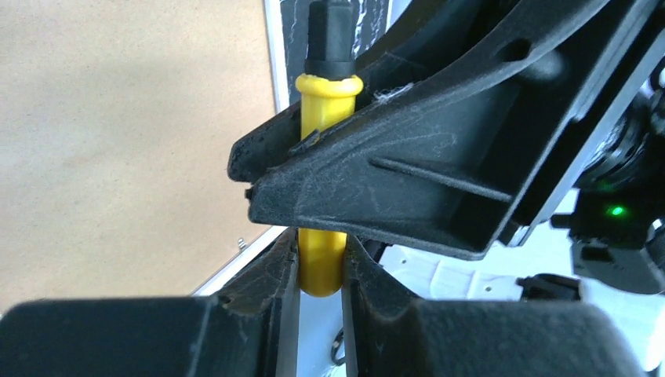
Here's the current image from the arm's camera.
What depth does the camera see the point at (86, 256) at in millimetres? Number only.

270

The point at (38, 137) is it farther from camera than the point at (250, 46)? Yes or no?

No.

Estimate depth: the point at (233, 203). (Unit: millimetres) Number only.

399

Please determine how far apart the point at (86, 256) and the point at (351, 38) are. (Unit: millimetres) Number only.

284

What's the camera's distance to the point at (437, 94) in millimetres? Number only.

89

